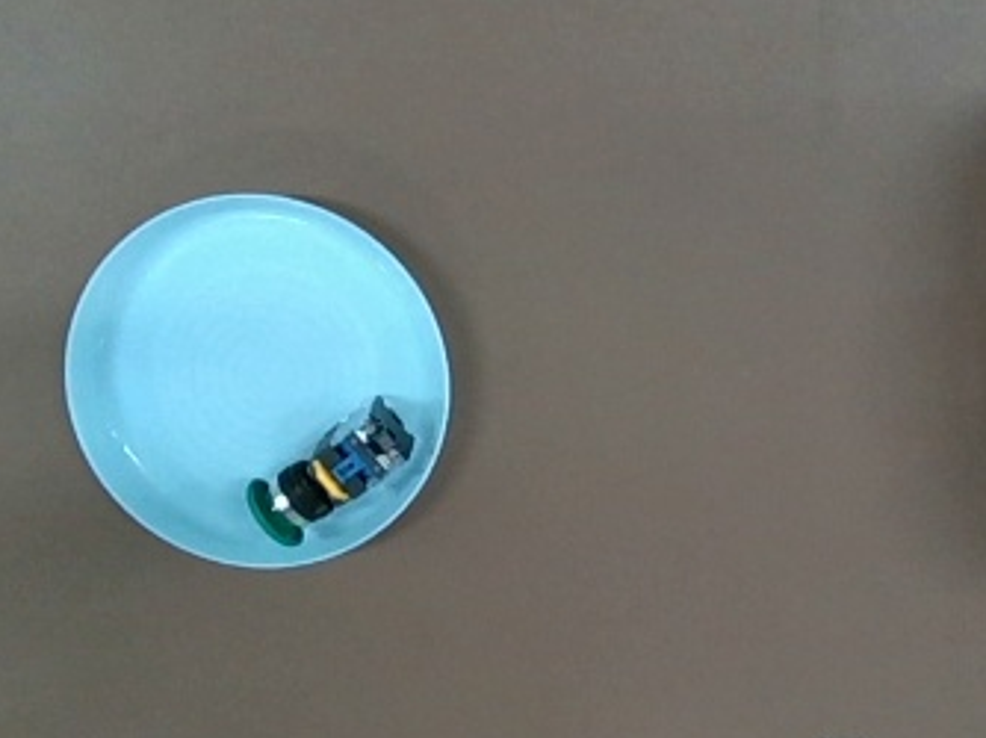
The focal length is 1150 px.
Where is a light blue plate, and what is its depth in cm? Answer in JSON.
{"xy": [243, 323], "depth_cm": 55.8}
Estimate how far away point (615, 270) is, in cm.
55.6
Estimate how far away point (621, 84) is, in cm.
54.0
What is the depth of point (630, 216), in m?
0.551
